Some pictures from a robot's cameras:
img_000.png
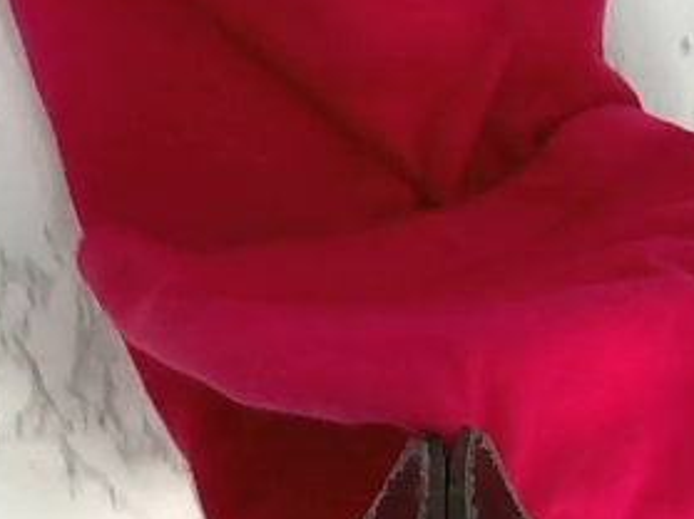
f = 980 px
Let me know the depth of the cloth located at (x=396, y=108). 30.3cm
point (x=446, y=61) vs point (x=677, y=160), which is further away Point (x=446, y=61)
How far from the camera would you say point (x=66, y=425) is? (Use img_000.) 29.7cm
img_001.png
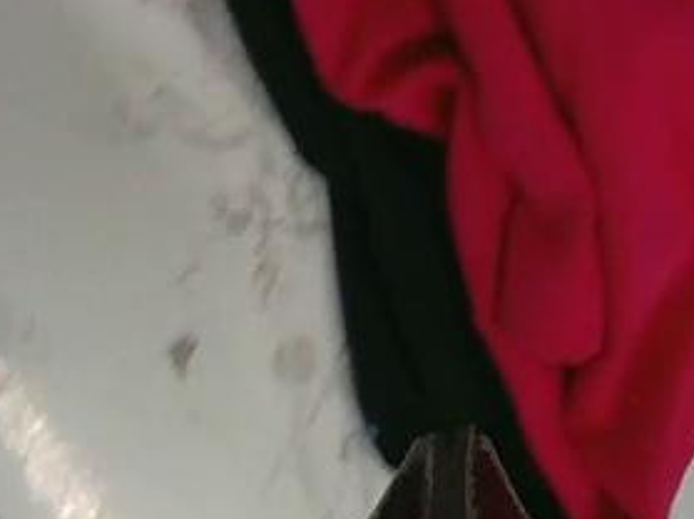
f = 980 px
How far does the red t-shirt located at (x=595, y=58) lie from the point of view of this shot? 22.3cm
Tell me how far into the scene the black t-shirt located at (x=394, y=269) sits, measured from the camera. 25.4cm
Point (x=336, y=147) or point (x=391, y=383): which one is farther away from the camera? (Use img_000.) Point (x=336, y=147)
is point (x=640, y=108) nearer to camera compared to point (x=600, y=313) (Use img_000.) No
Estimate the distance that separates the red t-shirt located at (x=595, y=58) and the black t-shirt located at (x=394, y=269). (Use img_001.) 7.3cm
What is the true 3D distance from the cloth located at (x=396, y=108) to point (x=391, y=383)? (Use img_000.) 15.4cm
